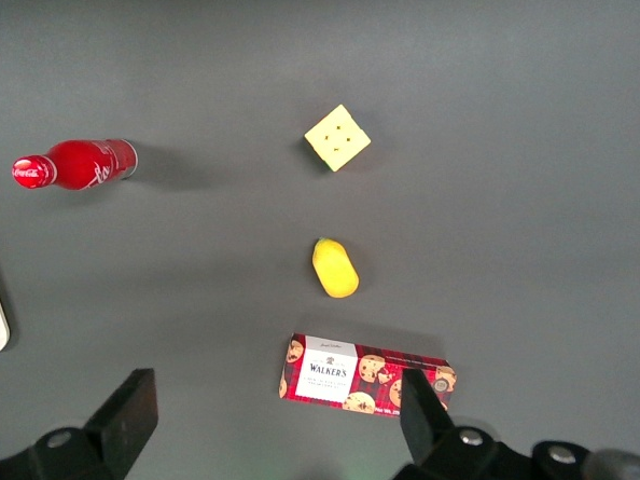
**Please indicate whether the gripper jaws are to the right or left of the puzzle cube at pixel x=336, y=138 in the image.**
Left.

**To get to the puzzle cube at pixel x=336, y=138 in this view, which way must the bottle slide, left or right?**
Right.

**Quick check: if the gripper pushes 0.1 m straight ahead, do the fingertips go beyond the bottle? Yes or no?**
No.

